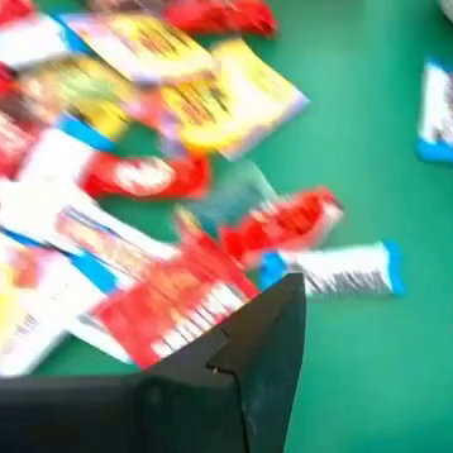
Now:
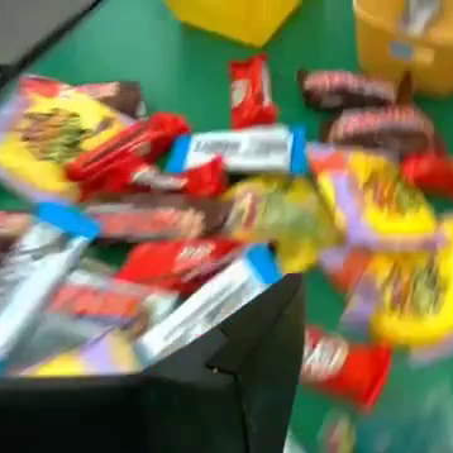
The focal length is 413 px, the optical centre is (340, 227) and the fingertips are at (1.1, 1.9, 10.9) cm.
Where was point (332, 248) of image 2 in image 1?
[128, 98]
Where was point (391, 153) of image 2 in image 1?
[155, 10]
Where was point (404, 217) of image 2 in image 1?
[178, 53]
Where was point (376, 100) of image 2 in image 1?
out of view
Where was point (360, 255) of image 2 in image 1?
[152, 93]
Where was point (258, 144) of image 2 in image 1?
[29, 38]
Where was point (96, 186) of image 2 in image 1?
out of view
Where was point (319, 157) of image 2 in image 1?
[85, 28]
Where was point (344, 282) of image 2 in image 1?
[148, 119]
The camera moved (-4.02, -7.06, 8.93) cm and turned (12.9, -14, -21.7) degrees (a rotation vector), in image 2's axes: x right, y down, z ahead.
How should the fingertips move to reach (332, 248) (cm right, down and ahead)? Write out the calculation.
Match in image 1: (128, 98)
Lens distortion: small
Corrected for the turn = (128, 98) rotated by (-12.9, 14, 21.7) degrees = (286, 157)
Parallax in y = 157 - 248 = -91 px
Pixels from centre = 157 - 227 = -70 px
Depth = (focal length × move down - pixels from centre × move ahead) / parallax = (413 × (-7.06) - (-70) × 8.93) / (-91) = (-2915.78 - (-625.1)) / (-91) = -2290.68 / (-91) = 25.2 cm
Right of the camera = (x - centre x) × depth / focal length = (332 - 340) × 25.2 / 413 = -0.5 cm
Down from the camera = (y - centre y) × depth / focal length = (248 - 227) × 25.2 / 413 = 1.3 cm
From the fingertips = (right, down, depth) - fingertips = (-0.5, 1.3, 25.2) - (1.1, 1.9, 10.9) = (-1.6, -0.6, 14.3) cm
Between the fingers? no
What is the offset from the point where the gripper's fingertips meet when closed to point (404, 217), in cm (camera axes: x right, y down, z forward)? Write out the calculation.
Match in image 1: (178, 53)
Lens distortion: small
Corrected for the turn = (178, 53) rotated by (-12.9, 14, 21.7) degrees = (341, 135)
Parallax in y = 135 - 217 = -82 px
Pixels from centre = 135 - 227 = -92 px
Depth = (focal length × move down - pixels from centre × move ahead) / parallax = (413 × (-7.06) - (-92) × 8.93) / (-82) = (-2915.78 - (-821.56)) / (-82) = -2094.22 / (-82) = 25.5 cm
Right of the camera = (x - centre x) × depth / focal length = (404 - 340) × 25.5 / 413 = 4.0 cm
Down from the camera = (y - centre y) × depth / focal length = (217 - 227) × 25.5 / 413 = -0.6 cm
From the fingertips = (right, down, depth) - fingertips = (4.0, -0.6, 25.5) - (1.1, 1.9, 10.9) = (2.9, -2.5, 14.6) cm
Between the fingers? no
